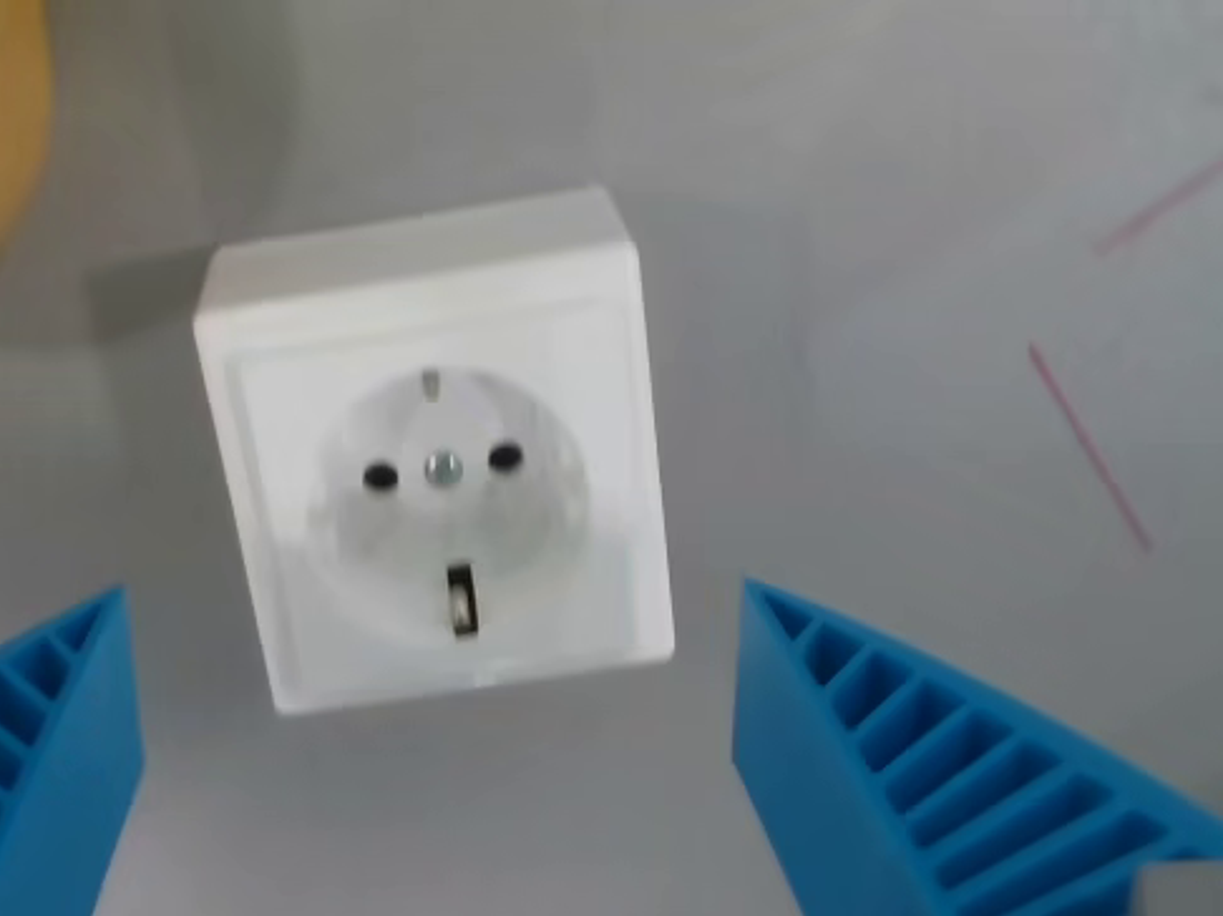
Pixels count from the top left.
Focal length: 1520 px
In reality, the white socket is 6 centimeters wide.
